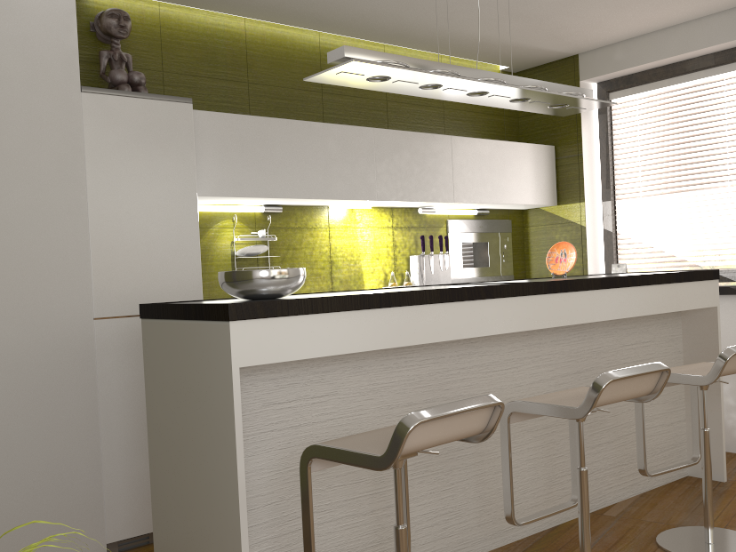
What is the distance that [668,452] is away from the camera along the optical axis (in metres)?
4.24

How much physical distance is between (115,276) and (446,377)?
1540 mm

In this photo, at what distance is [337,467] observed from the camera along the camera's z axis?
284cm

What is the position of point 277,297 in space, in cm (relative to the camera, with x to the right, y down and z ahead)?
(-32, 8, 276)

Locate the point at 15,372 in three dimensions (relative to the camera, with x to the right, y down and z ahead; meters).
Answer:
(-1.46, 0.40, 3.23)

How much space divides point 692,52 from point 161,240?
3485 millimetres

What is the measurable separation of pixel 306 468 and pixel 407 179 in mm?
2896

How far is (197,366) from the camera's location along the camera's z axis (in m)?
2.53

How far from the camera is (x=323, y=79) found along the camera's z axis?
3159 millimetres

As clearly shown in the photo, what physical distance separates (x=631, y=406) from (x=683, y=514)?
0.58 meters

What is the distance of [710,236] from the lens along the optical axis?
508 cm

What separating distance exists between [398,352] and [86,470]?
1.50m

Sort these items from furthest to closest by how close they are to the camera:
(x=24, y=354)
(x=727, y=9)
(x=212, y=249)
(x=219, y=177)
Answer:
(x=727, y=9)
(x=212, y=249)
(x=219, y=177)
(x=24, y=354)

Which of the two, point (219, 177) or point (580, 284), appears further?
point (219, 177)

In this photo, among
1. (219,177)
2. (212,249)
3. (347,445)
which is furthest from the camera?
(212,249)

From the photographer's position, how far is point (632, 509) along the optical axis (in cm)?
380

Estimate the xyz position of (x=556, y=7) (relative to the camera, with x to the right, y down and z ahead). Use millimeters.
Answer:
(1077, -1530, 4535)

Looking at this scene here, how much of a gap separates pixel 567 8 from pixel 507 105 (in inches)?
43.7

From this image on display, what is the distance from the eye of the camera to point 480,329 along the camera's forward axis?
3.04 meters

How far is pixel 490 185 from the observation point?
5.29 m

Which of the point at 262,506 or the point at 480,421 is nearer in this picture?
the point at 480,421

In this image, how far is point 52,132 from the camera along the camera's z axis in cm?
336

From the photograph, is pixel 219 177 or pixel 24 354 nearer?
pixel 24 354
